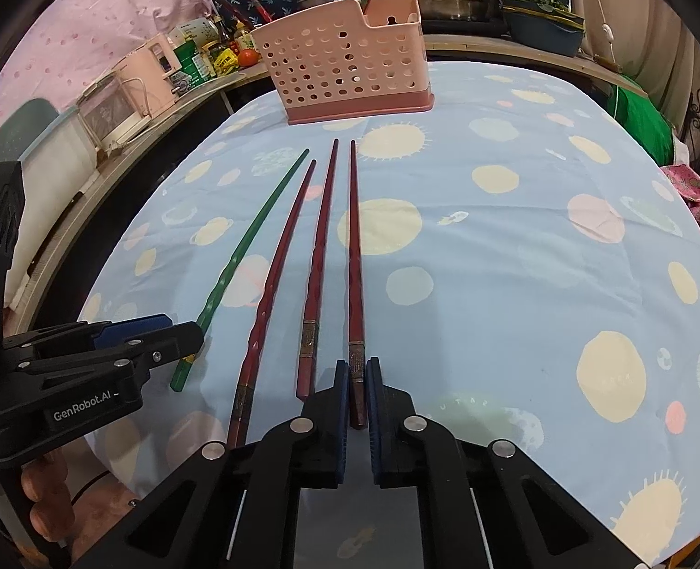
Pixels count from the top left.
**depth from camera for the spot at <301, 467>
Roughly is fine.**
60 mm

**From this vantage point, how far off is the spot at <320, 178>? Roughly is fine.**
225 mm

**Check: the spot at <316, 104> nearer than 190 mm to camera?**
Nope

